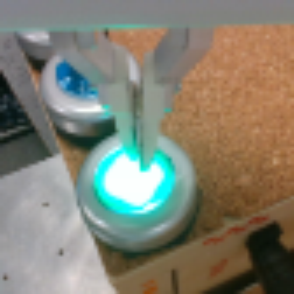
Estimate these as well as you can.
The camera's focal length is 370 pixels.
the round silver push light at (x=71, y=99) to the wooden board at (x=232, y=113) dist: 11 centimeters
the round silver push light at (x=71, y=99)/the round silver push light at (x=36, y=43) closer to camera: the round silver push light at (x=71, y=99)
